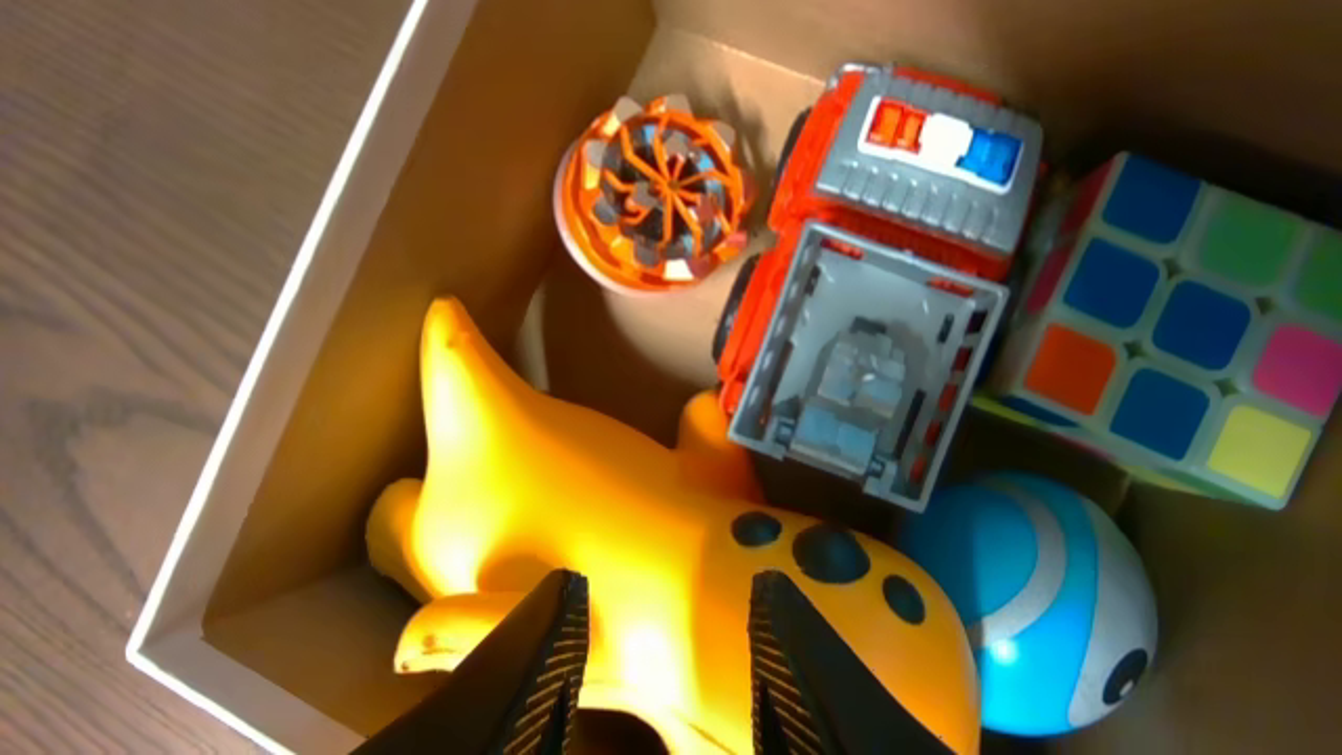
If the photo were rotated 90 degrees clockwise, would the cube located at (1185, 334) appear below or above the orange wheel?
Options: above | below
below
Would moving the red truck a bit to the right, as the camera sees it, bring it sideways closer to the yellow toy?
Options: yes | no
no
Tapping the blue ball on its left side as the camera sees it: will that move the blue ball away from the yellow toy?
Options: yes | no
yes
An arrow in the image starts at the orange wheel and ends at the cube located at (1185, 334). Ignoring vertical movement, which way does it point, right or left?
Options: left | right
right
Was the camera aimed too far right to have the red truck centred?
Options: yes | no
no
